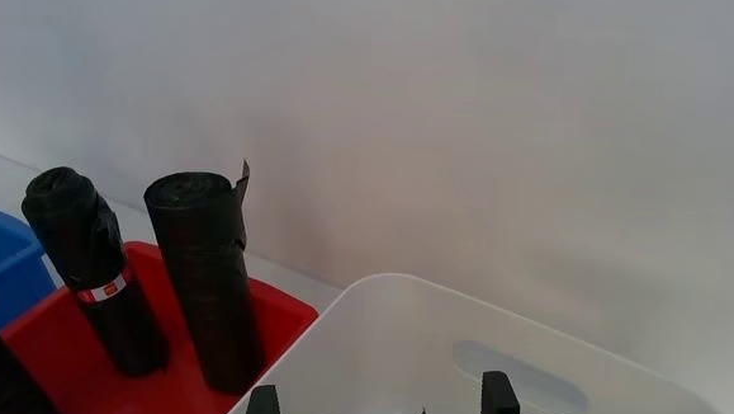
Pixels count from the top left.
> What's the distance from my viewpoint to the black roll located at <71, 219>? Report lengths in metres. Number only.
0.278
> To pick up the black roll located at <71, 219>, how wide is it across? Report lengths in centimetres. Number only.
3.9
